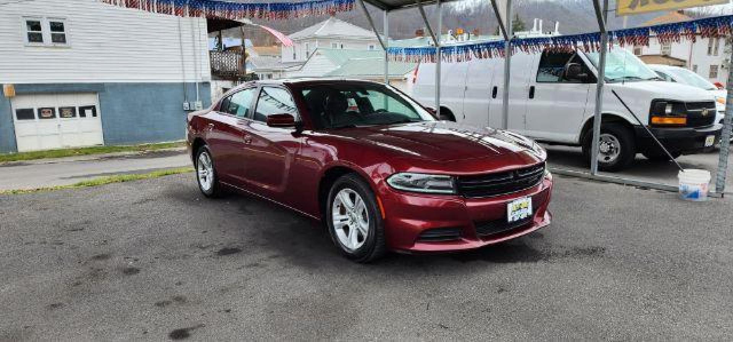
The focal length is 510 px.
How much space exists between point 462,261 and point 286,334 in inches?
64.2

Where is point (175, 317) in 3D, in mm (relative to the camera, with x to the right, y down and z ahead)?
(-1223, 936, 3264)

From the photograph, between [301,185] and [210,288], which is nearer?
[210,288]

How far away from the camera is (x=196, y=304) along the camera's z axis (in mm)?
3436

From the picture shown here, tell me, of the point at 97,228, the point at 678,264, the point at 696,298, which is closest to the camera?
the point at 696,298

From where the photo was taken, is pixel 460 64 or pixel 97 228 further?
pixel 460 64

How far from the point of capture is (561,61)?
811cm

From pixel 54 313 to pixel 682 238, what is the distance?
5040 mm

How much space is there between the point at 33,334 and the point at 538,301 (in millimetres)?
3156

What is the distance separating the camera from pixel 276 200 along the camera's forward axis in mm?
4973

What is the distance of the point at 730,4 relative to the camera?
5.48m

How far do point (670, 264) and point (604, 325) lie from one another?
4.40 feet

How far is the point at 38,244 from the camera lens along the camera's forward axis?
484cm

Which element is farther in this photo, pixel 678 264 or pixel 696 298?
pixel 678 264

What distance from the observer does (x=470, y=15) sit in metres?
12.9

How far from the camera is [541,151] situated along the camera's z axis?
446 cm

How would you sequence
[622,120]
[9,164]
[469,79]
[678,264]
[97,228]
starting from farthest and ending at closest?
[9,164]
[469,79]
[622,120]
[97,228]
[678,264]

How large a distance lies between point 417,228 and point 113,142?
18123mm

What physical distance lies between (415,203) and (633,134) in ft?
17.2

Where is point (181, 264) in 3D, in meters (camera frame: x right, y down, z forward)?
(-1.52, 0.77, 4.20)

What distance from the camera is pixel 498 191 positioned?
12.4ft

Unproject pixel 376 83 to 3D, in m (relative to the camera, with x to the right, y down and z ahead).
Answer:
(0.11, -0.95, 5.52)

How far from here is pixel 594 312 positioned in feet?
10.5
